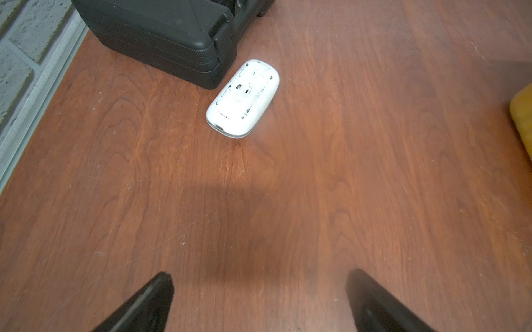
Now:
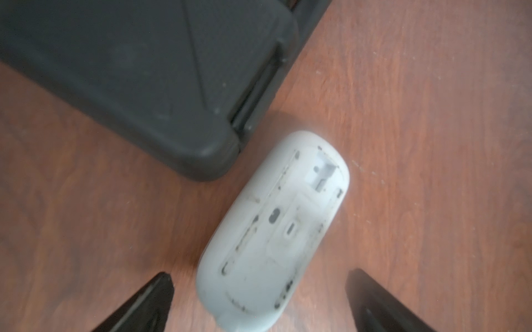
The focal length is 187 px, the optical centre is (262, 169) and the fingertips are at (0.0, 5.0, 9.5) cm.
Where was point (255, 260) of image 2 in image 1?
[230, 100]
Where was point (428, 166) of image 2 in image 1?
[338, 75]
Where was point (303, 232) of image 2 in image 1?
[253, 91]
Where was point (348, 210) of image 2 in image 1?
[288, 99]
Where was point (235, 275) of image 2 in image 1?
[221, 104]
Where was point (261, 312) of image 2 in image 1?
[235, 119]
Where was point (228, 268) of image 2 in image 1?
[218, 102]
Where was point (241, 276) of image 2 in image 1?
[224, 105]
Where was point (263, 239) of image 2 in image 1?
[234, 93]
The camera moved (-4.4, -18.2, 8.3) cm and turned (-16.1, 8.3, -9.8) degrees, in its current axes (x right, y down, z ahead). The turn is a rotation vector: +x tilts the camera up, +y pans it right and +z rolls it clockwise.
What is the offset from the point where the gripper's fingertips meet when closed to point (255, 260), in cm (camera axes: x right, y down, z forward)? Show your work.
In image 1: (230, 100)
Lens distortion: small
Without the rotation = (230, 100) rotated by (16.1, -8.3, 9.8) degrees = (213, 19)
Parallax in y = 19 - 260 = -241 px
Pixels from centre = 19 - 169 = -150 px
Depth = (focal length * move down - pixels from centre * move ahead) / parallax = (187 * (-18.2) - (-150) * 8.3) / (-241) = (-3403.4 - (-1245)) / (-241) = -2158.4 / (-241) = 9.0 cm
Right of the camera ~ -0.3 cm
Down from the camera ~ 4.1 cm
Offset = (right, down, depth) - fingertips = (-0.3, 4.1, 9.0) - (0.0, 5.0, 9.5) = (-0.3, -0.9, -0.5) cm
Between the fingers? maybe
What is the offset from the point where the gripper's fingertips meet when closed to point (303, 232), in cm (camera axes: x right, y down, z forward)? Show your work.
In image 1: (253, 91)
Lens distortion: small
Without the rotation = (253, 91) rotated by (16.1, -8.3, 9.8) degrees = (243, 14)
Parallax in y = 14 - 232 = -218 px
Pixels from centre = 14 - 169 = -155 px
Depth = (focal length * move down - pixels from centre * move ahead) / parallax = (187 * (-18.2) - (-155) * 8.3) / (-218) = (-3403.4 - (-1286.5)) / (-218) = -2116.9 / (-218) = 9.7 cm
Right of the camera ~ 2.1 cm
Down from the camera ~ 3.1 cm
Offset = (right, down, depth) - fingertips = (2.1, 3.1, 9.7) - (0.0, 5.0, 9.5) = (2.1, -1.9, 0.2) cm
Between the fingers? maybe
